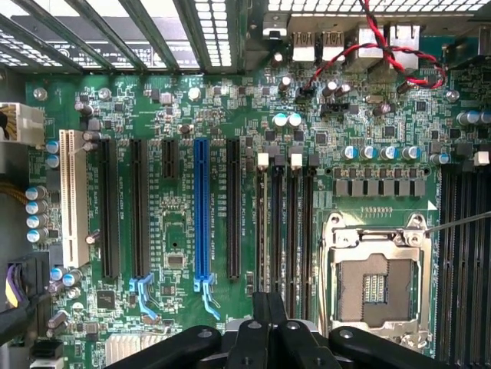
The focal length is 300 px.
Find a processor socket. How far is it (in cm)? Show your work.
Position in the image: (375, 284)
Endpoints: (326, 279), (429, 281)
Apparent span = √((429 − 326)² + (281 − 279)²) = 103 px
Real span ≈ 7.2 cm
Depth = focal length × real span / apparent span = 300 × 7.2 / 103 = 21.0 cm
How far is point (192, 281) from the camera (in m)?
0.21
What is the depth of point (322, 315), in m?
0.21
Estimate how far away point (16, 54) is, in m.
0.17
